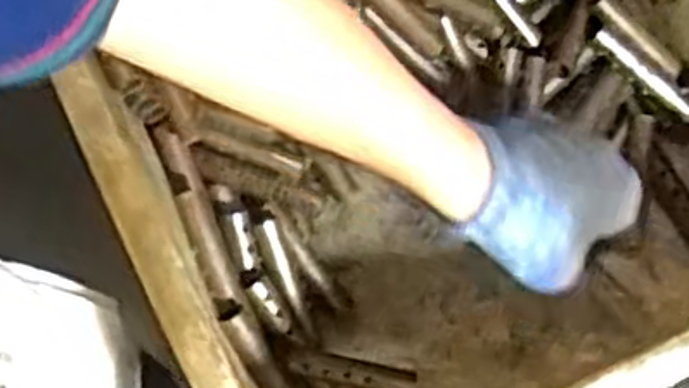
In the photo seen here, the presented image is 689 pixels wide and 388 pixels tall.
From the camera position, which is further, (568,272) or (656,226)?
(656,226)

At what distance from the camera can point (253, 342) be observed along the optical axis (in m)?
0.567

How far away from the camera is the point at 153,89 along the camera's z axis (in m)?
0.550

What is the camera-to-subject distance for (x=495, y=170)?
0.492 meters

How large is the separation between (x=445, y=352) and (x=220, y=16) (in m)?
0.289

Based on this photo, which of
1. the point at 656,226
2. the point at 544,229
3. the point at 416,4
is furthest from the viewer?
the point at 656,226

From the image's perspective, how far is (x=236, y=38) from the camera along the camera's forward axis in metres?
0.423

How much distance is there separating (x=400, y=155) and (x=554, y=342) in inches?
7.89

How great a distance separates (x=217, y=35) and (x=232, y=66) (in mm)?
16

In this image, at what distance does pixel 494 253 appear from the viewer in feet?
1.679

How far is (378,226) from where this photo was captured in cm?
64.9

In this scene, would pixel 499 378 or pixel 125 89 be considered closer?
pixel 125 89

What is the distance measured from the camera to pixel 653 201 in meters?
0.646

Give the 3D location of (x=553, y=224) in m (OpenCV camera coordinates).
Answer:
(0.097, 0.014, 0.507)

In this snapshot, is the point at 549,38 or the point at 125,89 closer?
the point at 125,89

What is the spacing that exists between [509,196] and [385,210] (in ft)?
0.533

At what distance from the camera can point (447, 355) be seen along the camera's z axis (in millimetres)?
630

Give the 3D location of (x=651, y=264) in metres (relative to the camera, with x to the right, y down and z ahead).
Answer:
(0.183, 0.042, 0.653)

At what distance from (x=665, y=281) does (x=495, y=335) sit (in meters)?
0.106

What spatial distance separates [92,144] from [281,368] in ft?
0.547

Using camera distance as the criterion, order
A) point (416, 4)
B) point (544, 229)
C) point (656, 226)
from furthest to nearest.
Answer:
point (656, 226), point (416, 4), point (544, 229)

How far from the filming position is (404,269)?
64.0cm

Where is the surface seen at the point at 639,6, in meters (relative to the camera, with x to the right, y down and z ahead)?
(0.177, -0.113, 0.654)
